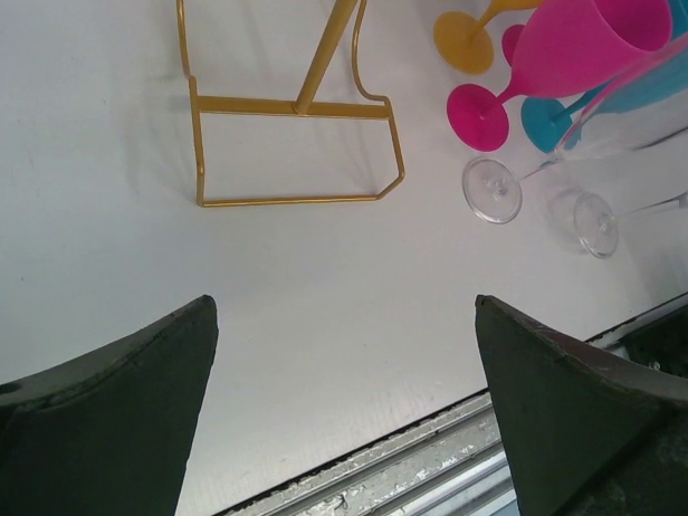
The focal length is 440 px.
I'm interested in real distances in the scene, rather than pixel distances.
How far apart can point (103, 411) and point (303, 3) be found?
40.8cm

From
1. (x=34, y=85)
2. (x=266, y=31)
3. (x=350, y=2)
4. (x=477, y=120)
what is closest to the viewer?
(x=350, y=2)

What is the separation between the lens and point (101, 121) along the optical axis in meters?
0.31

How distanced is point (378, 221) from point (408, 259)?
0.04 metres

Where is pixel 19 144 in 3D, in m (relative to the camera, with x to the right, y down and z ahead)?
(-0.217, -0.076, 0.291)

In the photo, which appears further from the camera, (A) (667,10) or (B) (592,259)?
(B) (592,259)

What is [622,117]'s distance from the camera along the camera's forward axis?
276 mm

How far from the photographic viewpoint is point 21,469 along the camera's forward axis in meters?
0.06

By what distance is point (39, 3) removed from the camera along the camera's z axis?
314mm

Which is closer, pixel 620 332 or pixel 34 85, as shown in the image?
pixel 34 85

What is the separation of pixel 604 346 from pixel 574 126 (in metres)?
0.24

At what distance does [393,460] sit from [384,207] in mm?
204

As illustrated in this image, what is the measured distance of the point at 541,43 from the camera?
0.32 metres

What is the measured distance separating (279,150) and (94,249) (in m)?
0.15

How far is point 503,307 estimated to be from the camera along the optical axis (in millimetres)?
127

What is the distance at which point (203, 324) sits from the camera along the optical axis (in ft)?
0.44

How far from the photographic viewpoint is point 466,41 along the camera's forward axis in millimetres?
453

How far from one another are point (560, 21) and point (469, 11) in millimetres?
204

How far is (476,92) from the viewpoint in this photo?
44.2 centimetres

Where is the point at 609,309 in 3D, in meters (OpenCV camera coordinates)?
(0.276, 0.054, 0.443)

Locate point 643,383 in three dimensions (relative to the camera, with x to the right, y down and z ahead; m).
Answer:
(0.052, 0.022, 0.074)

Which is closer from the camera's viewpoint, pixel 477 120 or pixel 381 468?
pixel 381 468

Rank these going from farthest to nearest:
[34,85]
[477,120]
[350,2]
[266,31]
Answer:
[477,120] → [266,31] → [34,85] → [350,2]
